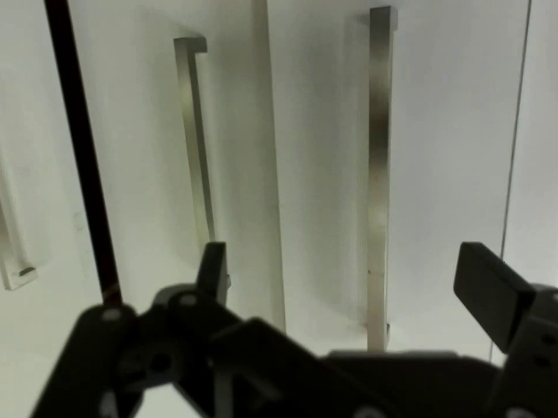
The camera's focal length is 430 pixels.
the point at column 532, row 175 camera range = 11.1 inches
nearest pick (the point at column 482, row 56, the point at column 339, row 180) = the point at column 482, row 56
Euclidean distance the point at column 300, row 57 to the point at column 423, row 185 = 5.0 inches
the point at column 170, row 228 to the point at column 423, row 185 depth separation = 5.7 inches
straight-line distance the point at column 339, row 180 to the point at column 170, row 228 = 8.2 inches
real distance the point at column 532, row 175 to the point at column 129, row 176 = 14.6 inches
